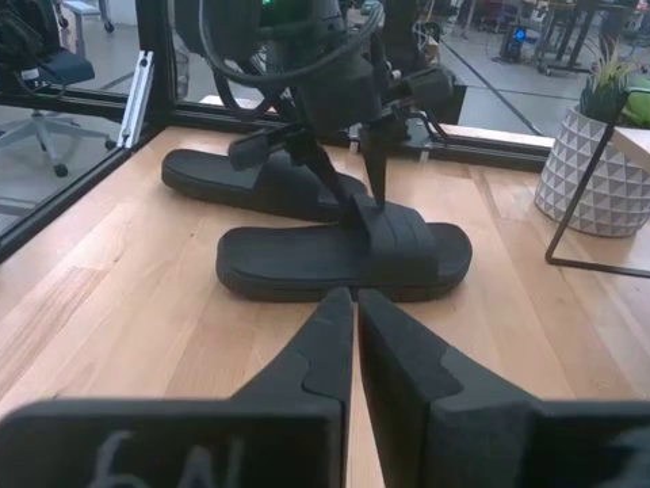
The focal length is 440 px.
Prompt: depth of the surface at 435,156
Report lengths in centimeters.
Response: 67.7 centimeters.

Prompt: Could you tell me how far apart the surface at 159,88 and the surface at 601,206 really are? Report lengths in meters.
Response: 0.615 meters.

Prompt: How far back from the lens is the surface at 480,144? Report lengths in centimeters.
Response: 70.4 centimeters.

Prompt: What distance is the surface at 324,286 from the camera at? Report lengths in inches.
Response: 14.1 inches.

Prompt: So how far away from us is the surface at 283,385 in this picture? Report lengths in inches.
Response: 2.5 inches.

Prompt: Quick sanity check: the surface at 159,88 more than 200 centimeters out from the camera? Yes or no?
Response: No.

